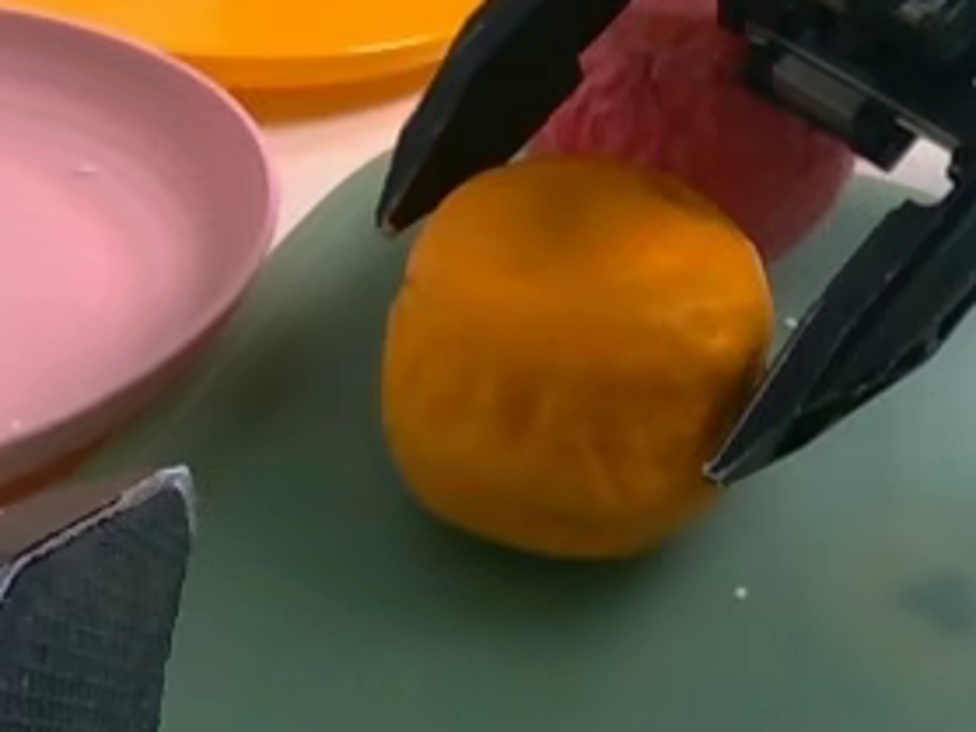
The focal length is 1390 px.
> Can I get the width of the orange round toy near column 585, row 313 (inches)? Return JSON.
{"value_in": 2.2}
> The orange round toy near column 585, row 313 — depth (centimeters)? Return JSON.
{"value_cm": 21.2}
